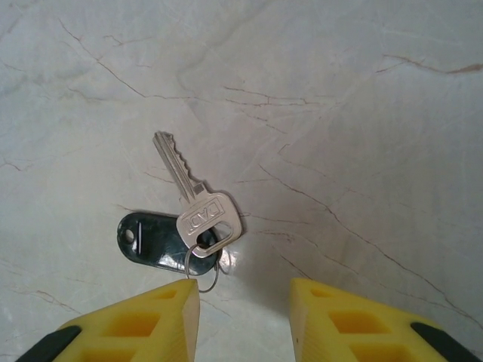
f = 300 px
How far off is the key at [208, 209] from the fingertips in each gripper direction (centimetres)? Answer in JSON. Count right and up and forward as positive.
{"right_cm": -1, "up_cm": 1, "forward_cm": 3}

